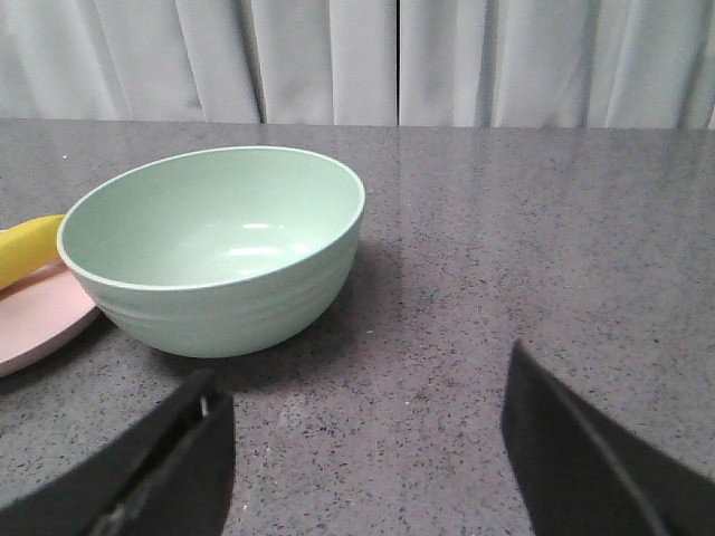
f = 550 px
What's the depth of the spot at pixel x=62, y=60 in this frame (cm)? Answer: I'd estimate 80.4 centimeters.
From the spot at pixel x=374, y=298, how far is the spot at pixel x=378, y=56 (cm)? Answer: Straight line: 40.7 centimeters.
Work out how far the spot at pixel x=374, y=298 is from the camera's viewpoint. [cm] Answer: That's 43.5 centimeters.
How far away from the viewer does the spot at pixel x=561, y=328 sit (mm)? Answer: About 395 millimeters from the camera.
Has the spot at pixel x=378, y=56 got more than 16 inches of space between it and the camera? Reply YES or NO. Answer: YES
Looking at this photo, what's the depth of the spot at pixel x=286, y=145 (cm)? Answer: It's 72.0 centimeters away.
